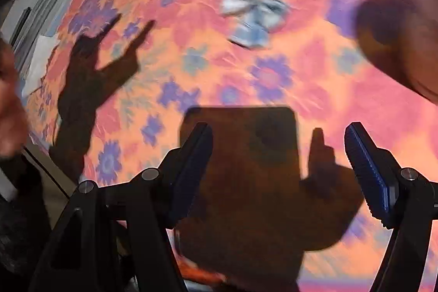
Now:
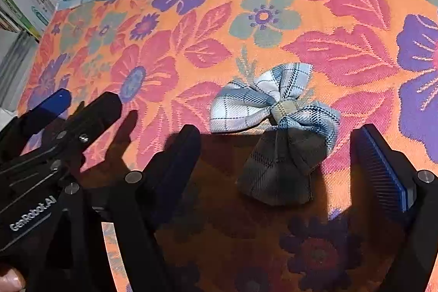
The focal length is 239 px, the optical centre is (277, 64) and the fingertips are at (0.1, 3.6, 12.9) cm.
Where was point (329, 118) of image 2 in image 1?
[284, 5]
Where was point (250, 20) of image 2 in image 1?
out of view
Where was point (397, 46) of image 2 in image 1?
out of view
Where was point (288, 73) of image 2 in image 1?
out of view
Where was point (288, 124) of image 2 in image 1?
[262, 7]
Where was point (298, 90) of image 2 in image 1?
out of view
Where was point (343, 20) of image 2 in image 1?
out of view
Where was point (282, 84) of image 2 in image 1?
out of view
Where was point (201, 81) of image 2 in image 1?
out of view
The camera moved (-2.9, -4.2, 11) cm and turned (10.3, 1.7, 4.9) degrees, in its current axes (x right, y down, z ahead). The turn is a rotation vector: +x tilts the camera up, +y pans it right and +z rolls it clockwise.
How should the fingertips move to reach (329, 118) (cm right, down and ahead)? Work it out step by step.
Same point in image 1: (284, 5)
Lens distortion: small
With the camera's turn undone = (284, 5) rotated by (-10.3, -1.7, -4.9) degrees = (274, 49)
Disparity in y = 49 - 118 = -69 px
Pixels from centre = 49 - 64 = -15 px
Depth = (focal length * move down - pixels from centre * move ahead) / disparity = (239 * (-4.2) - (-15) * 11) / (-69) = (-1003.8 - (-165)) / (-69) = -838.8 / (-69) = 12.2 cm
Right of the camera = (x - centre x) * depth / focal length = (329 - 277) * 12.2 / 239 = 2.7 cm
Down from the camera = (y - centre y) * depth / focal length = (118 - 64) * 12.2 / 239 = 2.8 cm
From the fingertips = (right, down, depth) - fingertips = (2.7, 2.8, 12.2) - (0.1, 3.6, 12.9) = (2.6, -0.8, -0.7) cm
Between the fingers? maybe
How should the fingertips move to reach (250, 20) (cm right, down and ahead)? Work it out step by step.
Same point in image 1: out of view, so can't triangulate
Depth by eye: about 18.9 cm
Right of the camera = (x - centre x) * depth / focal length = (250 - 277) * 18.9 / 239 = -2.1 cm
Down from the camera = (y - centre y) * depth / focal length = (20 - 64) * 18.9 / 239 = -3.5 cm
From the fingertips = (right, down, depth) - fingertips = (-2.1, -3.5, 18.9) - (0.1, 3.6, 12.9) = (-2.2, -7.1, 6.0) cm
Between the fingers? no
